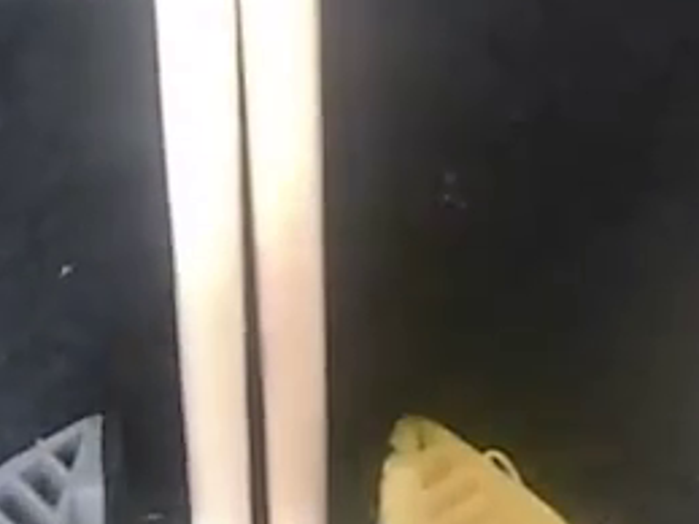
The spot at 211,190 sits 0.121 m from the camera.
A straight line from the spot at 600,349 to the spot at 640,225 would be 0.016 m long.
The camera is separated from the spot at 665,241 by 0.128 m.
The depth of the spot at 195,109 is 0.116 m.
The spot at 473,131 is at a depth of 0.121 m.
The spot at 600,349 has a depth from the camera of 0.135 m.
